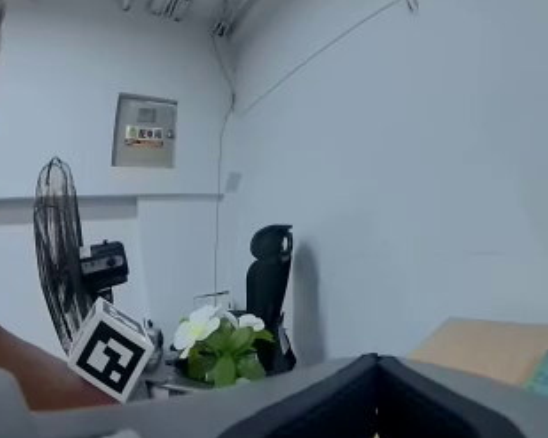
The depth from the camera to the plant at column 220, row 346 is 29.0cm.
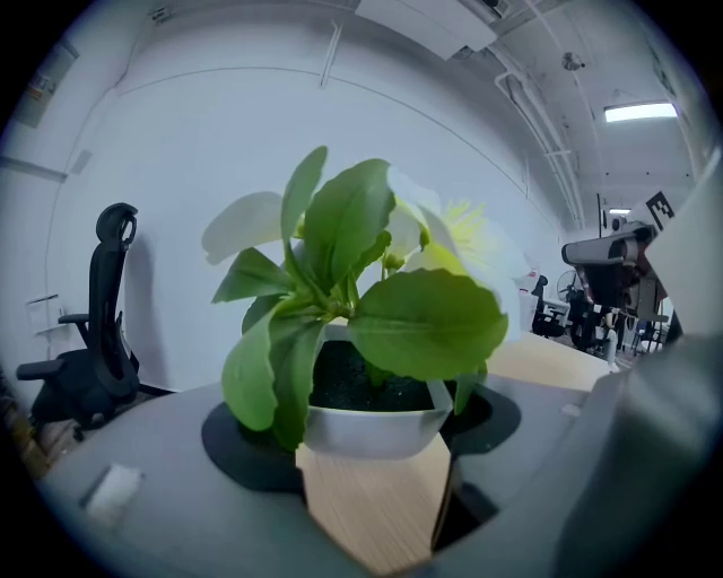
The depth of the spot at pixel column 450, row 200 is 105.2cm.
